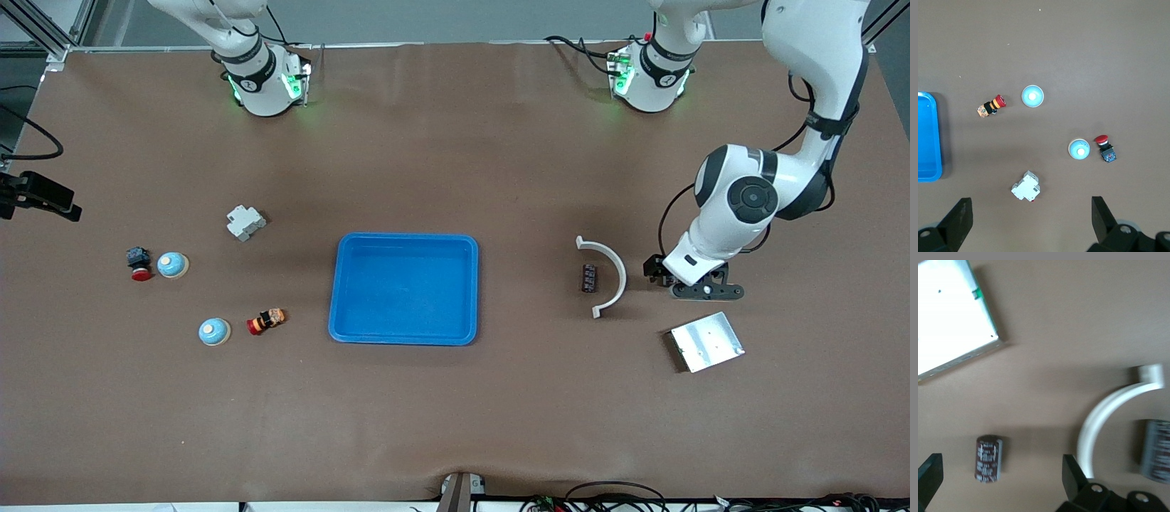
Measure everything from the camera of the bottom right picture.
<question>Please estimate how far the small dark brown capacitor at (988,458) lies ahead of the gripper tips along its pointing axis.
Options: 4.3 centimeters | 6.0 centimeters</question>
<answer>6.0 centimeters</answer>
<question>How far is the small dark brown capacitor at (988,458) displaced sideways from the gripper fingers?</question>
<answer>left: 1.9 centimeters</answer>
